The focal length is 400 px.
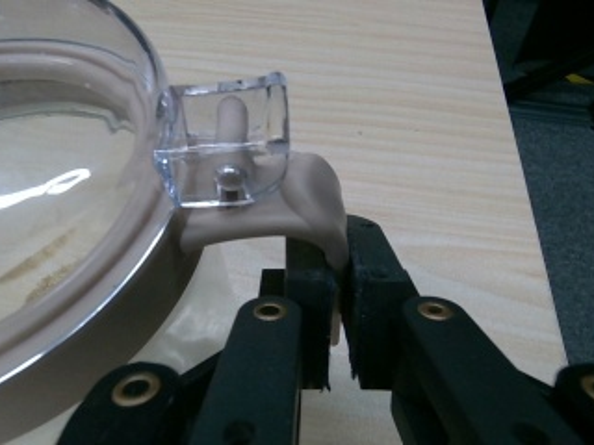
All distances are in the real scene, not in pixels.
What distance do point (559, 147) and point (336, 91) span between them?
0.939 metres

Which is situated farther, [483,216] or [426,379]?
[483,216]

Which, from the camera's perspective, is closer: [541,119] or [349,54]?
[349,54]

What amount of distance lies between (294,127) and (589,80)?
3.900 feet

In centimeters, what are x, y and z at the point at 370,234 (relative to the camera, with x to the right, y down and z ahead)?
(1.8, 0.3, 9.8)

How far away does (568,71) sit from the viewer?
0.851m

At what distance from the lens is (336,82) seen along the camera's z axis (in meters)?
0.232

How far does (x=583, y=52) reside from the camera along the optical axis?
32.04 inches

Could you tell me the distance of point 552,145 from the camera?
949mm

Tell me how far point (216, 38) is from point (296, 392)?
25.4 cm

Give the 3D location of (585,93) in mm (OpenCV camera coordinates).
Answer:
(758, -339, 1057)

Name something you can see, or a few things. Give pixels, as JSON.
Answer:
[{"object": "hinged clasp", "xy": [227, 139]}, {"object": "clear lid", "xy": [13, 214]}]

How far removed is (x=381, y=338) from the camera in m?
0.078

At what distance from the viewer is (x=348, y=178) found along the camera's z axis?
0.620 ft

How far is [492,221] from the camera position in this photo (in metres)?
0.175

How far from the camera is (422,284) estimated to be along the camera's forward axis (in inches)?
6.19

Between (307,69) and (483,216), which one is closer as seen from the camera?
(483,216)

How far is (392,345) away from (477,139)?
161 millimetres
